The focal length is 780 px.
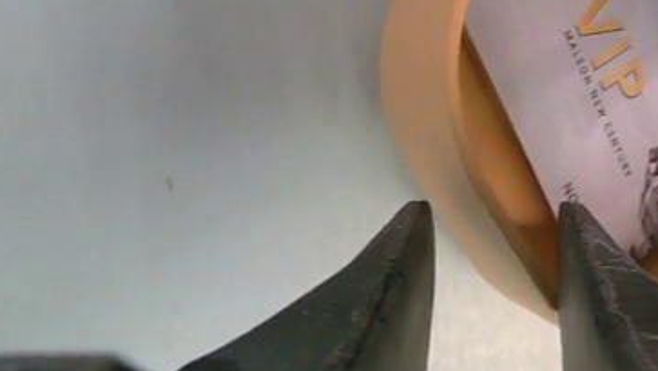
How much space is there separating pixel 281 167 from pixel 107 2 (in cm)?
4.5

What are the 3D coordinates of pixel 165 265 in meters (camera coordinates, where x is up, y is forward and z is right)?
(-0.015, 0.163, -0.030)

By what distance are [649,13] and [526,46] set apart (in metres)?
0.035

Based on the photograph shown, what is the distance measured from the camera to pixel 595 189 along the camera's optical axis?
173mm

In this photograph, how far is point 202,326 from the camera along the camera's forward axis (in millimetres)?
167

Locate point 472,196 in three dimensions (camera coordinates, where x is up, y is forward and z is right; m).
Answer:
(-0.002, 0.136, 0.025)

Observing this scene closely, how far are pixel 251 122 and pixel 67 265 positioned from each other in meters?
0.042

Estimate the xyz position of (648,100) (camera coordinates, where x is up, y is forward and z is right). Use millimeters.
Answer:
(20, 174, 75)

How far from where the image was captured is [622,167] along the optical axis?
0.174m

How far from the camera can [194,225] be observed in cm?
16.4

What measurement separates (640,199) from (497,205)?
0.206ft

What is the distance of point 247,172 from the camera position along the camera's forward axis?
16.5 cm

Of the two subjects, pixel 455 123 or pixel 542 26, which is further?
pixel 542 26

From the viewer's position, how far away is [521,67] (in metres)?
0.163

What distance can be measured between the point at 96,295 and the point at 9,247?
0.017 meters

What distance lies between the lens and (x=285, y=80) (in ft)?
0.542

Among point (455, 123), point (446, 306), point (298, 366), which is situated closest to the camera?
point (298, 366)

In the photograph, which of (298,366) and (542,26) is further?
(542,26)

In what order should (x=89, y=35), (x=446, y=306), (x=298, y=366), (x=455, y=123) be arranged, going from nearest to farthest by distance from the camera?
(x=298, y=366), (x=455, y=123), (x=89, y=35), (x=446, y=306)

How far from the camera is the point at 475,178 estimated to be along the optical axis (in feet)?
0.431

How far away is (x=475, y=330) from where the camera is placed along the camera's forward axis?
0.186 metres

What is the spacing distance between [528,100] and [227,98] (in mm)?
62

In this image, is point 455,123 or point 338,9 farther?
point 338,9
